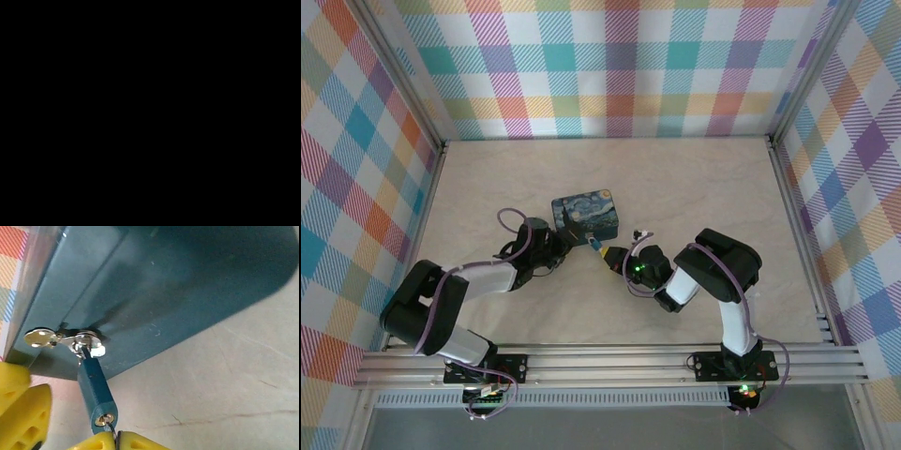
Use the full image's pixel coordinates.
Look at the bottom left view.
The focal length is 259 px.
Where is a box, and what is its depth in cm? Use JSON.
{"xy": [168, 270], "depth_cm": 7.7}
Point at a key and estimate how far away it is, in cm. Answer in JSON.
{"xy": [108, 423], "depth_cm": 9.8}
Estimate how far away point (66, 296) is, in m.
0.090
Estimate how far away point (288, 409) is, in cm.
7.8
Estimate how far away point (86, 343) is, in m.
0.119
